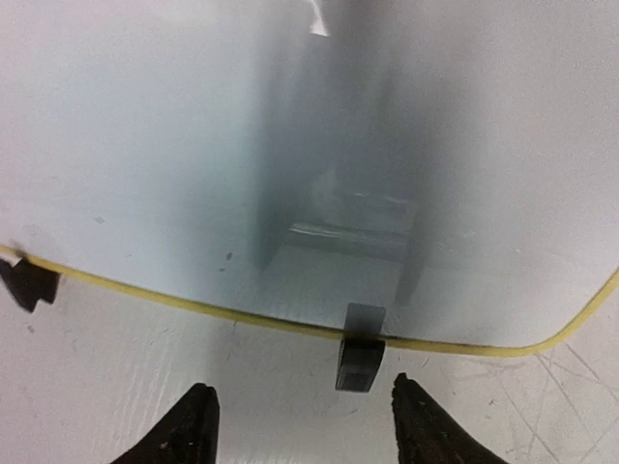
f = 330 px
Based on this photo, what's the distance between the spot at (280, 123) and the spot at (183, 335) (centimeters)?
Close to 10.8 centimeters.
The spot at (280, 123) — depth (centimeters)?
It's about 7.3 centimeters away.
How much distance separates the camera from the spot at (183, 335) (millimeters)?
138 millimeters, roughly.
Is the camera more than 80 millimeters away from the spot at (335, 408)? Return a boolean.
True
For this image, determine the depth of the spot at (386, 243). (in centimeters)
About 9.3 centimeters.
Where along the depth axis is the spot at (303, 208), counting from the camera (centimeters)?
Somewhere near 8.9 centimeters.
